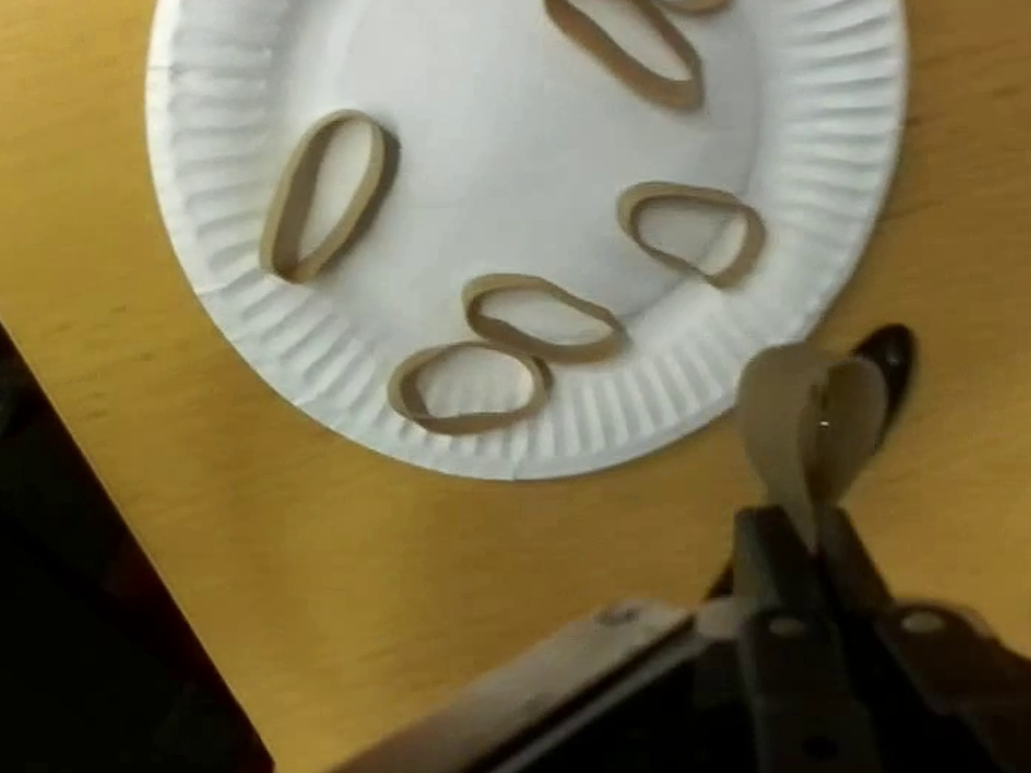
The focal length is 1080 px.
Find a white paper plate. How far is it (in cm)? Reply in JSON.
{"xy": [388, 27], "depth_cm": 30.7}
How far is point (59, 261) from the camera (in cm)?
31.9
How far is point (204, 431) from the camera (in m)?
0.358
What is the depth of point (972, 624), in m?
0.129
